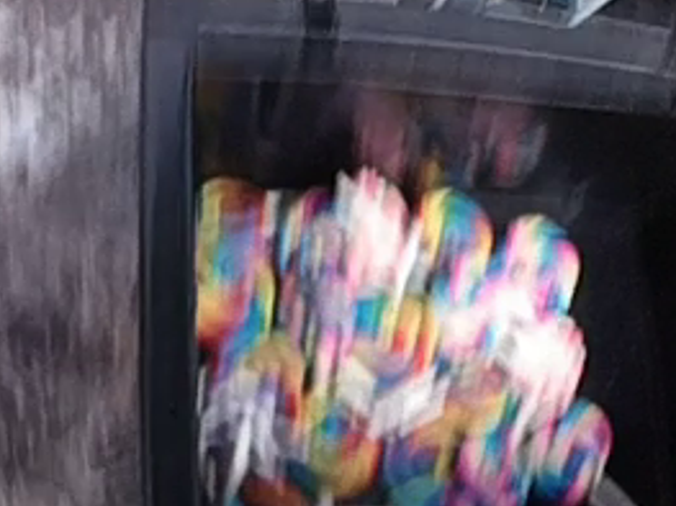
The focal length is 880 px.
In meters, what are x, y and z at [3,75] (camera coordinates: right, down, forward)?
(-0.096, -0.053, 0.242)

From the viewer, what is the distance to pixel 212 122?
19.0cm

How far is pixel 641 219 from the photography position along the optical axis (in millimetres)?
268

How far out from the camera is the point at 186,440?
14.5cm

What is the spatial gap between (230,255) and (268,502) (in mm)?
62

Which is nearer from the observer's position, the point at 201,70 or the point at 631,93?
the point at 201,70

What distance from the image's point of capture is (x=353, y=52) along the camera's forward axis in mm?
178

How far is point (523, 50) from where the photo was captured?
189 mm

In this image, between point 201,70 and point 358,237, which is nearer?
point 201,70

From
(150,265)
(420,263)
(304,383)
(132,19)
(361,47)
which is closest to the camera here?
(150,265)

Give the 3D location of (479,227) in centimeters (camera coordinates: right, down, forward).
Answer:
(3.9, -0.7, 24.4)

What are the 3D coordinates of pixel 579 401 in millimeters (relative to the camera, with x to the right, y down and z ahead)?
(71, 42, 248)

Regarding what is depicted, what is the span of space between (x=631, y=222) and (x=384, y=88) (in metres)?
0.12

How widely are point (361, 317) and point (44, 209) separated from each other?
9.1 centimetres

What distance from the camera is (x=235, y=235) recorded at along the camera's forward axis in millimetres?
223

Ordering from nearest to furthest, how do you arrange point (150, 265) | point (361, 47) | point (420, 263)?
point (150, 265), point (361, 47), point (420, 263)

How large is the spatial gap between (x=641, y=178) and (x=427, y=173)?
0.211 feet

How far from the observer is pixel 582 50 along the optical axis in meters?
0.19

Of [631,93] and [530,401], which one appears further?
[530,401]

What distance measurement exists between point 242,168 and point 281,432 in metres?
0.07

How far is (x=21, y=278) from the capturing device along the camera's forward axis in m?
0.23

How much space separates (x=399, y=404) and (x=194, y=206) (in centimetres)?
8.6

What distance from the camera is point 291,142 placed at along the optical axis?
206 mm
